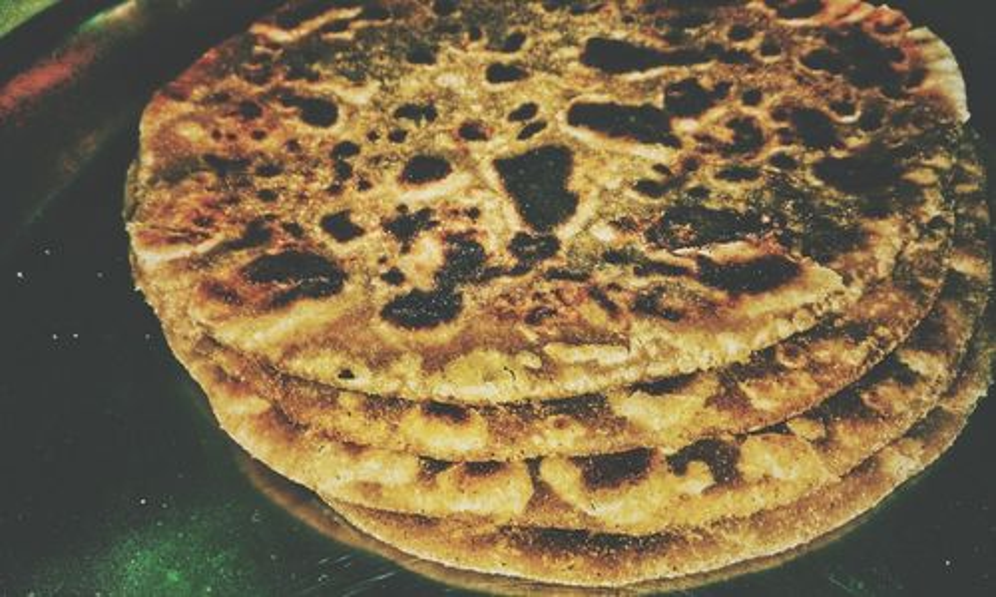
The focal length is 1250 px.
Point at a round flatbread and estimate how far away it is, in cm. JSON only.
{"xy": [644, 402], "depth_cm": 26.4}
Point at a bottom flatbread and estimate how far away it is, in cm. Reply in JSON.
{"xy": [690, 542], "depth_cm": 26.5}
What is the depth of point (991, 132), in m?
0.348
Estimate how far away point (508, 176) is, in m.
0.302
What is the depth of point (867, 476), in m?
0.274
